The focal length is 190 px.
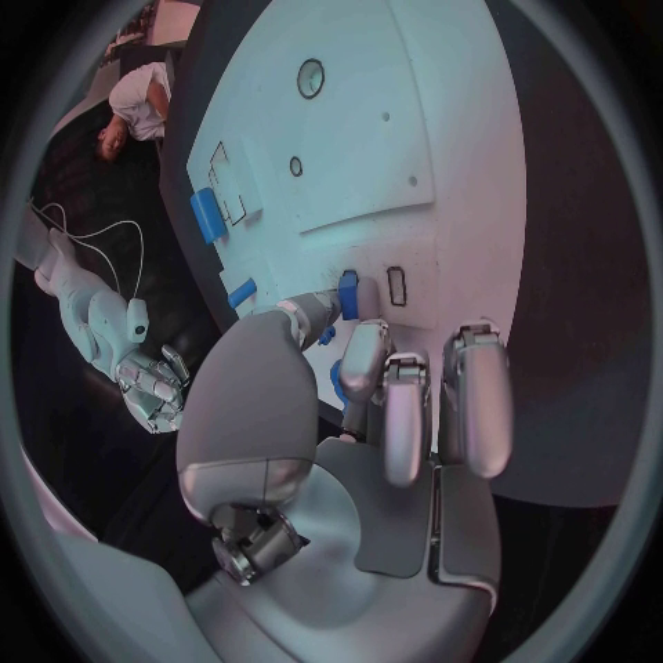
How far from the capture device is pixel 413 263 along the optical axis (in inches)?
4.14

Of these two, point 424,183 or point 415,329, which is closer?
point 424,183

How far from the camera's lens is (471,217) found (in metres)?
0.08

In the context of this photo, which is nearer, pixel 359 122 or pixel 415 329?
pixel 359 122

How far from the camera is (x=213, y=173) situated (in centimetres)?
15.6

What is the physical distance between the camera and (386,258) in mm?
115

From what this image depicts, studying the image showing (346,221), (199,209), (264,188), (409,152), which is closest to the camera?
(409,152)

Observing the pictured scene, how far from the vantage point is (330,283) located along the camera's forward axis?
0.514 ft

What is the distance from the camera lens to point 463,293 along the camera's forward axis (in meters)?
0.10

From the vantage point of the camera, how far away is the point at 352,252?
0.13m

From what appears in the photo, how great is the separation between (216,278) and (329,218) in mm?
346

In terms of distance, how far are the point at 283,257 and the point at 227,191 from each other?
86 mm

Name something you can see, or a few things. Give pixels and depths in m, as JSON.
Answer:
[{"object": "small blue peg", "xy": [347, 292], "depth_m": 0.132}]

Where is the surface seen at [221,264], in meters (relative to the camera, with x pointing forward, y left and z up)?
(0.304, 0.206, 0.100)

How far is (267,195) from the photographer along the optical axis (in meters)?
0.15

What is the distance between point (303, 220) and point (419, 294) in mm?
96

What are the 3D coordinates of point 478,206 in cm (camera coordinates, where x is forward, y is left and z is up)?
(7.2, -7.4, 5.2)

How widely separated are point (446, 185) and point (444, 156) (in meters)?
0.01
